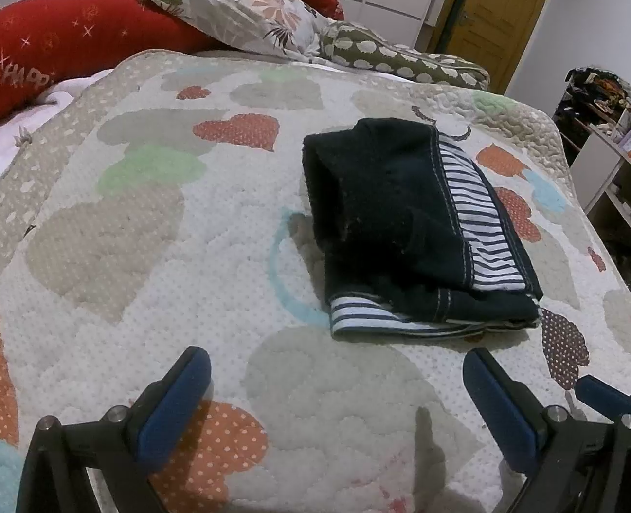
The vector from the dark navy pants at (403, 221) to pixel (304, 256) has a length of 70 mm.
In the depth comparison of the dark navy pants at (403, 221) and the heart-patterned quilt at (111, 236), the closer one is the dark navy pants.
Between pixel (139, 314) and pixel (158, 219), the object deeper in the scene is pixel (158, 219).
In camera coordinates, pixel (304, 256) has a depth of 184 mm.
